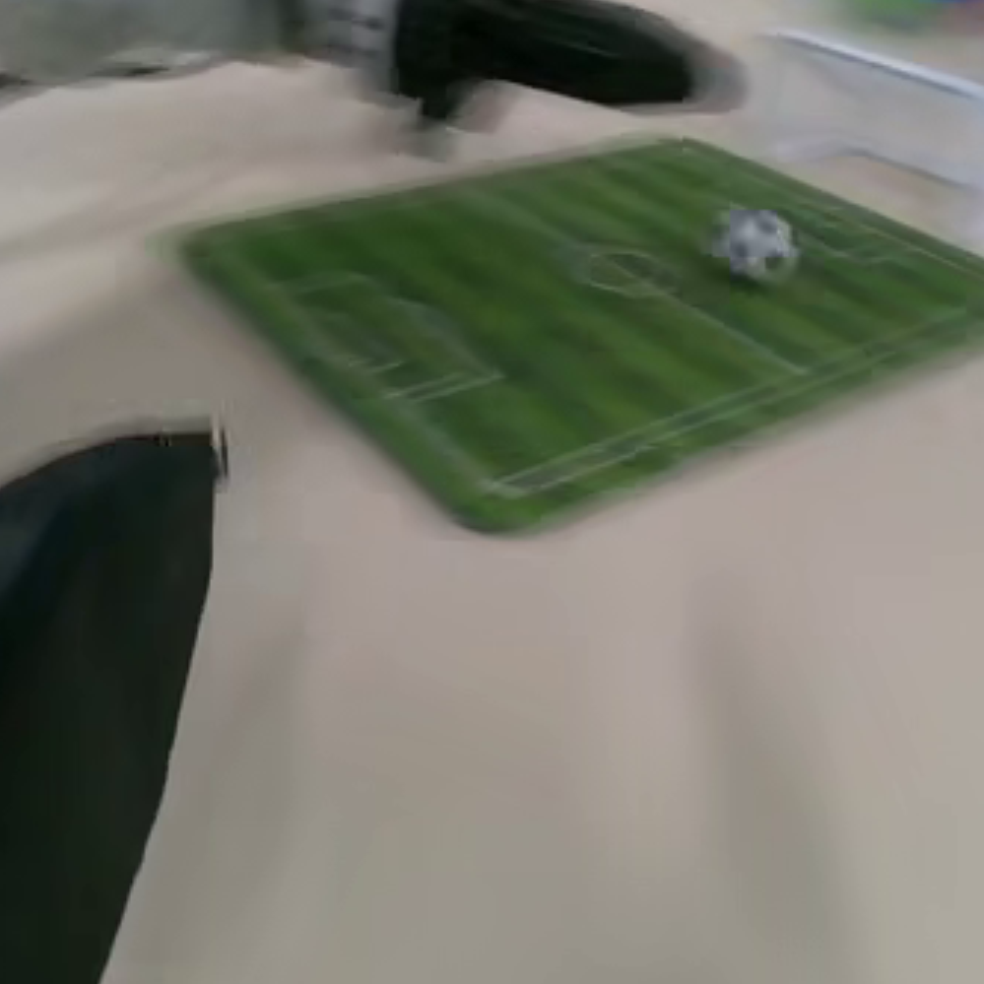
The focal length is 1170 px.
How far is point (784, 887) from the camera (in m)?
0.183
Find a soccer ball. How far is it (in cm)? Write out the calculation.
Pixel: (754, 243)
Endpoints: (716, 241), (796, 249)
Apparent span = sqrt((796 - 716)^2 + (249 - 241)^2) = 80 px
Actual span ≈ 3.0 cm
Distance = focal length * actual span / apparent span = 1170 * 3.0 / 80 = 43.9 cm
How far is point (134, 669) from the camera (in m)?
0.080
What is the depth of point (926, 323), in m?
0.385
